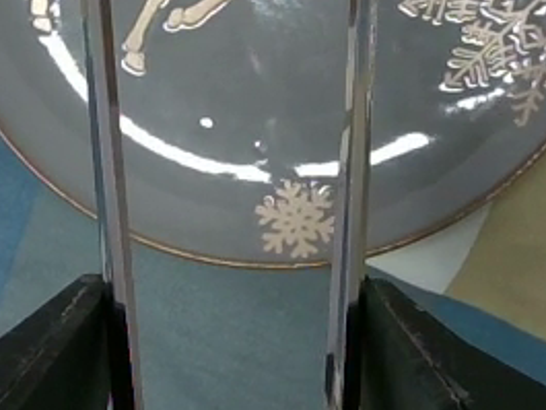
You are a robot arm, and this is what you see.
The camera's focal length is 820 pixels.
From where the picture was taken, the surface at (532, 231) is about 26 cm away.
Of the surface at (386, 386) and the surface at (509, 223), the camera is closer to the surface at (386, 386).
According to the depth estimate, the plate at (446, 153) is 24 cm from the camera.
